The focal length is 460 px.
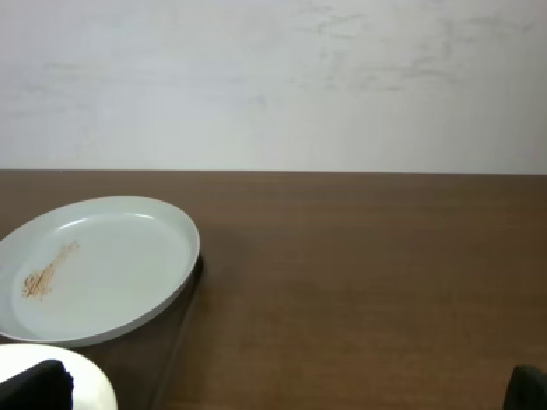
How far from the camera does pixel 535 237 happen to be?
45.2 cm

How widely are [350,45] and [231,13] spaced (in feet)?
0.480

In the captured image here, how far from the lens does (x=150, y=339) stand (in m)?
0.344

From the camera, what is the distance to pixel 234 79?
58.2cm

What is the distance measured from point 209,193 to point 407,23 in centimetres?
31.1

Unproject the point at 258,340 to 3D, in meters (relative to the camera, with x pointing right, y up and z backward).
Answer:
(-0.011, -0.103, -0.341)

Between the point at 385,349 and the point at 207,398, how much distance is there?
13.1 centimetres

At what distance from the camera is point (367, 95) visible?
1.875 ft

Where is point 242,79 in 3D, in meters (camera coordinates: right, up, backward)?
(-0.038, 0.159, -0.581)

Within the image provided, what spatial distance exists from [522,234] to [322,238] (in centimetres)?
20.6

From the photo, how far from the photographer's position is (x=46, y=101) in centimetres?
62.5

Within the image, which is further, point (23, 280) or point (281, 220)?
point (281, 220)

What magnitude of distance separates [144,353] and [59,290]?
0.115 m

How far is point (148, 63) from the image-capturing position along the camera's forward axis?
23.05 inches

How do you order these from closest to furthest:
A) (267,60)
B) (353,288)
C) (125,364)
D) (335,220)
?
(125,364), (353,288), (335,220), (267,60)

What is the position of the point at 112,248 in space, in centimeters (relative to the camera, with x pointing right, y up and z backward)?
(-15.5, -4.2, -44.0)

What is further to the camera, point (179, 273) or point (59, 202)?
point (59, 202)

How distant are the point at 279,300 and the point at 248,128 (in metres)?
0.294

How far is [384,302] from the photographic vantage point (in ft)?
1.224

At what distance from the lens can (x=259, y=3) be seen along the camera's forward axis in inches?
21.15

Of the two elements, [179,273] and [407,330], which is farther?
[179,273]

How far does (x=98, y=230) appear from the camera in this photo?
45.8cm

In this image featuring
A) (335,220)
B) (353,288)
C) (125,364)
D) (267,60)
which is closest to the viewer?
(125,364)
